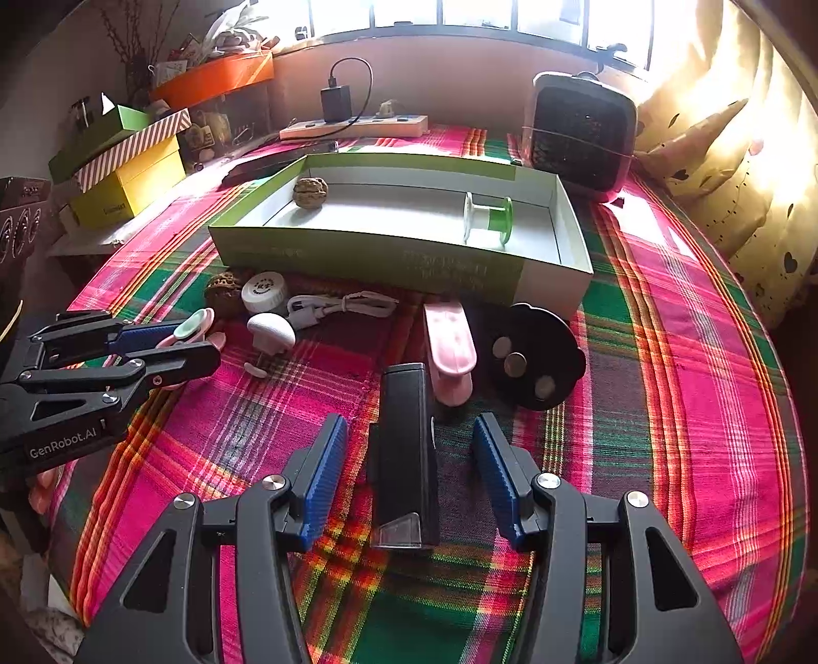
Would you say the pink clip at pixel (450, 346) is wider than 3.7 centimeters? (yes/no)
=> No
Please tell me the depth of the black paw-shaped disc at pixel (534, 358) as seen from the camera.
=> 12.4 centimeters
Compute the depth of the walnut at pixel (311, 191) in camera coordinates.
=> 23.4 centimeters
How long would a straight line from the black paw-shaped disc at pixel (534, 358) to the pink clip at pixel (450, 346) be?
=> 3.6 centimeters
Which is the more faraway one, the pink clip at pixel (450, 346) or the green spool at pixel (487, 216)?
=> The green spool
From this vantage point, how far off is the green-and-white box at pixel (357, 251)?
=> 16.5 centimeters
